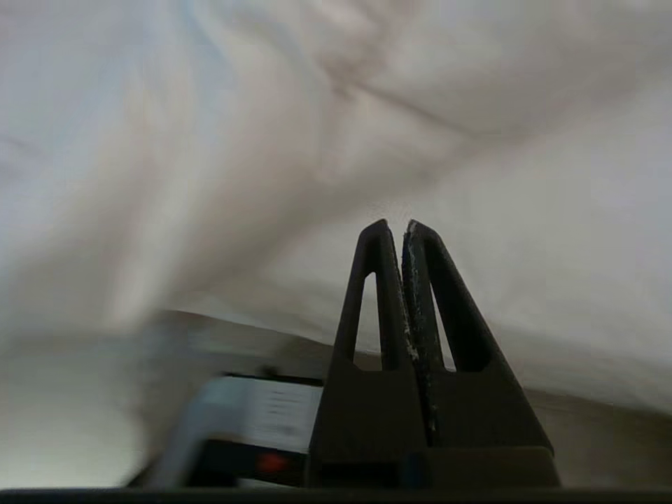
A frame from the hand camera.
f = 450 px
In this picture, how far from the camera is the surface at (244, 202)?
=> About 31.5cm from the camera.
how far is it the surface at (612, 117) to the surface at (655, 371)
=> It comes to 19.8cm.
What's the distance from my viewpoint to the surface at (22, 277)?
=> Depth: 27.4cm.
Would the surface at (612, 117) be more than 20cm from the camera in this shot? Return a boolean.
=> True
